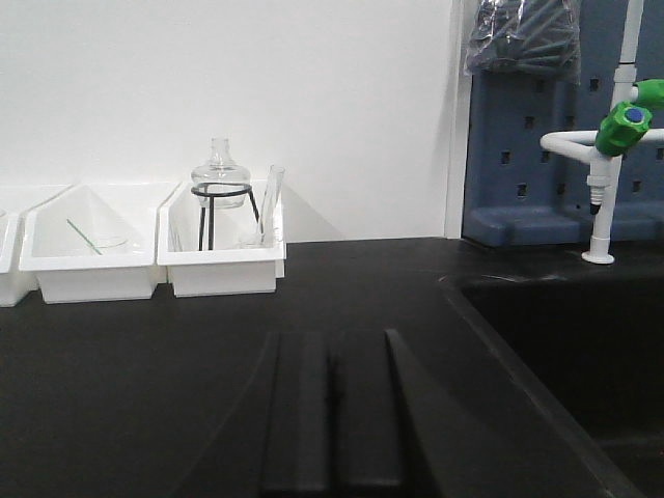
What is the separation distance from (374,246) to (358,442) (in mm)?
793

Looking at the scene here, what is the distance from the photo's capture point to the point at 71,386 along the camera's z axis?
47.2cm

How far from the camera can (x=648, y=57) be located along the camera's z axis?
0.847 meters

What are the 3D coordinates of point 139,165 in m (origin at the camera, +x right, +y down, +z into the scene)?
(-0.306, -0.107, 0.827)

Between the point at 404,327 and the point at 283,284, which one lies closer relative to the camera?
the point at 404,327

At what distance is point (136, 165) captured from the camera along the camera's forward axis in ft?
2.710

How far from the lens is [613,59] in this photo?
2.765 ft

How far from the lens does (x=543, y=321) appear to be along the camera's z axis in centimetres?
72.5

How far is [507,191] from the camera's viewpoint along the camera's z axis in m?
0.882

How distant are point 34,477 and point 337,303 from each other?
365 millimetres

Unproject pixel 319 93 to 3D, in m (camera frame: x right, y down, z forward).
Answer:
(-0.019, -0.224, 0.831)

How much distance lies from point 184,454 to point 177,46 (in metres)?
0.615

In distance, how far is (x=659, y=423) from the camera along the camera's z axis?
0.768m

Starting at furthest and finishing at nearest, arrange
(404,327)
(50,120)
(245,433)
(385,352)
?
1. (50,120)
2. (404,327)
3. (385,352)
4. (245,433)

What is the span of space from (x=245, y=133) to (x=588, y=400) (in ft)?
2.183

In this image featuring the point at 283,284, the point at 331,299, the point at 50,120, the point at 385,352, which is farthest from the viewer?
the point at 50,120

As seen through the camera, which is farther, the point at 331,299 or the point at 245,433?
the point at 331,299

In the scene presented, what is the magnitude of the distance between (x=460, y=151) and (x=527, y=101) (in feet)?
0.429

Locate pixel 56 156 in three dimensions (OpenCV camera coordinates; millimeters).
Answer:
(-427, -119, 807)

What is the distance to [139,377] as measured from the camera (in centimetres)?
48.5

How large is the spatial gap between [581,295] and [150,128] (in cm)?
68.9

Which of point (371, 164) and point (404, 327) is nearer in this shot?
point (404, 327)

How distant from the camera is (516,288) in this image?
0.715 metres
